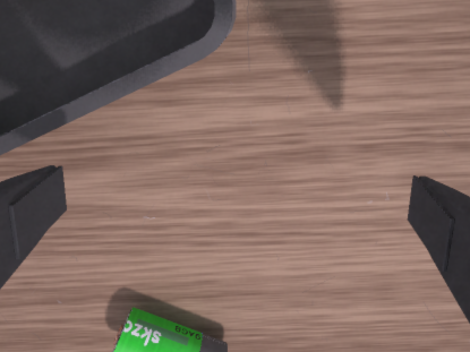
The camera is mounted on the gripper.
> Required end-effector translation to the tray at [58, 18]? Roughly is fine.
Left: 0.07 metres, up: 0.05 metres and forward: 0.05 metres
> If I wanted my jaws lined up with the point at [70, 94], how far would I slide sideways? Roughly is fine.
Left: 0.07 metres
> Looking at the gripper, is the point at [299, 307] off to its left or its right?
Right
> Determine the axial distance between the fingertips and the point at [299, 307]. Roughly is fine.
About 0.06 metres
